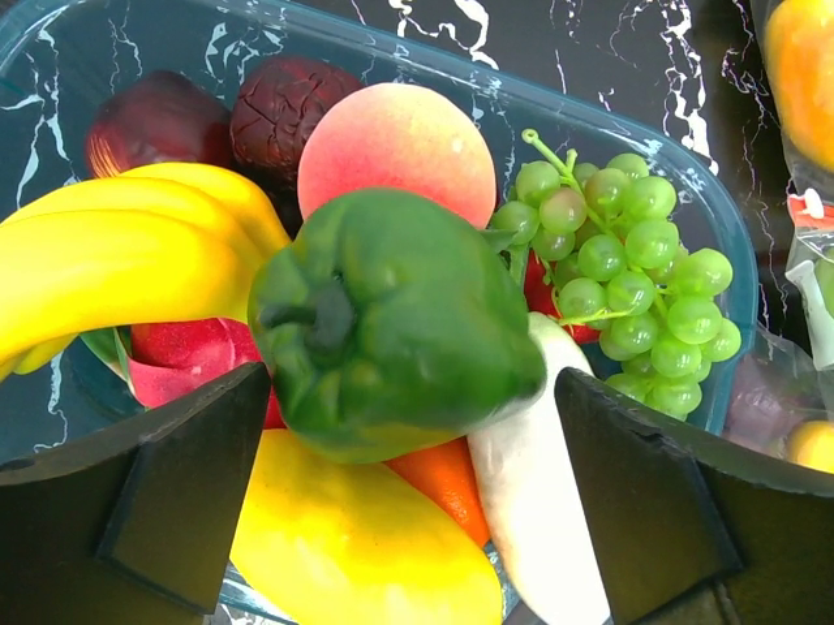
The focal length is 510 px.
For the tray at (613, 120) to get to the green pepper at (392, 319), it must be dragged across the image to the left.
toward the green pepper at (392, 319), the camera-relative depth direction for the tray at (613, 120): closer
The answer for where the green pepper at (392, 319) is vertically in the image relative to the tray at (613, 120) is down.
